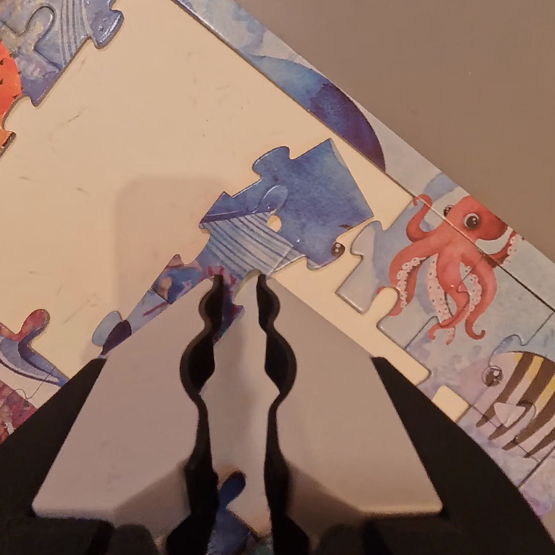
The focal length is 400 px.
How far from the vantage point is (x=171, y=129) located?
162 millimetres

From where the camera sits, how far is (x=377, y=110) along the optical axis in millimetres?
166

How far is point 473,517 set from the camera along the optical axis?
2.43 inches

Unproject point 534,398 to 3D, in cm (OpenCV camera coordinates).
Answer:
(9.8, 4.9, 16.3)

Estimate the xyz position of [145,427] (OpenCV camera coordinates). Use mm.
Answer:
(-25, 29, 72)

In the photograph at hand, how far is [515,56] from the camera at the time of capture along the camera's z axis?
0.170 meters

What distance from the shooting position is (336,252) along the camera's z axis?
162 mm

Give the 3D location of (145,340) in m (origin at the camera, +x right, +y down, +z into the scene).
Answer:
(-0.033, 0.016, 0.096)

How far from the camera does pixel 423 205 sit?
0.165 meters

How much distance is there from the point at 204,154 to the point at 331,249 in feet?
0.202

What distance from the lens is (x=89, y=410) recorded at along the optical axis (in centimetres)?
7.4

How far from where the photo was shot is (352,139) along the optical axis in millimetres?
165

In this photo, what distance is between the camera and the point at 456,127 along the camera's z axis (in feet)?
0.549
